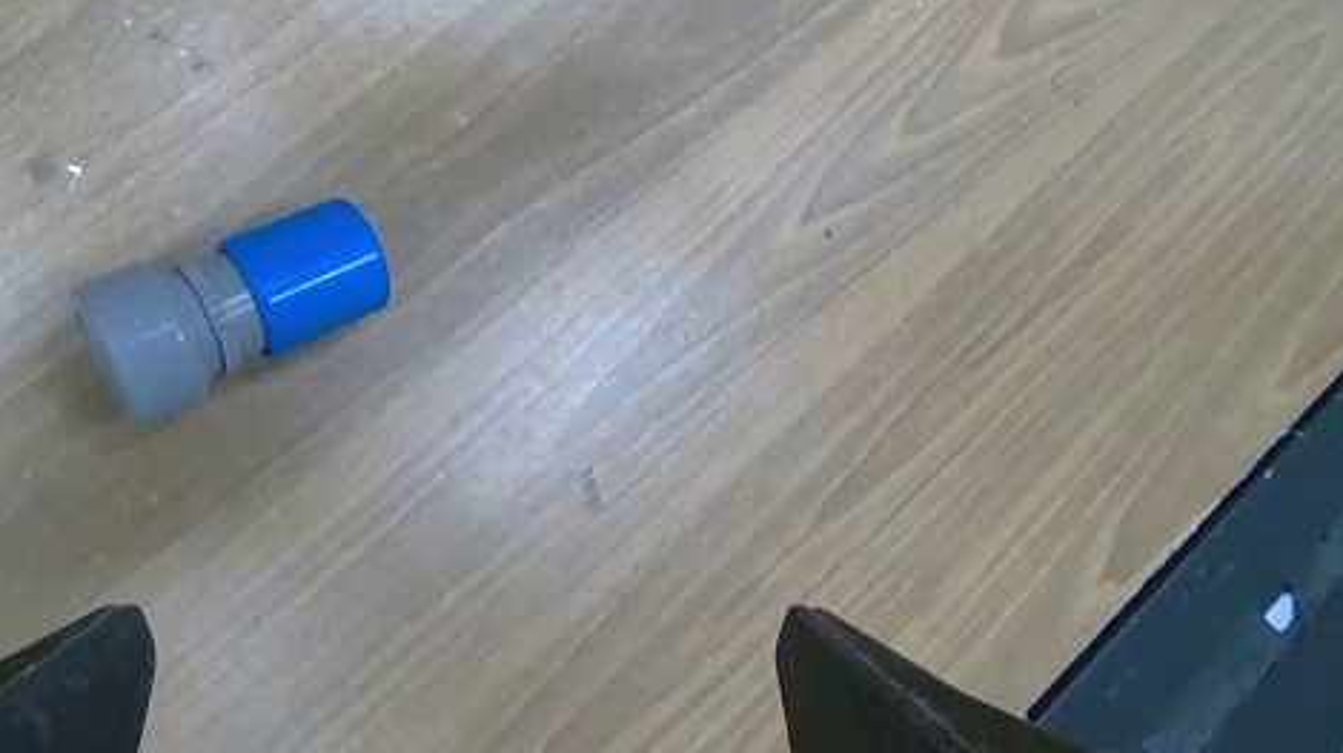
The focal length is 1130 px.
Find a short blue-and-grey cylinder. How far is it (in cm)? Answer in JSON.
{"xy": [230, 307], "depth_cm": 23.5}
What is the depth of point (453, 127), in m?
0.279
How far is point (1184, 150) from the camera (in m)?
0.380
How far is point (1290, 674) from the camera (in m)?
0.429
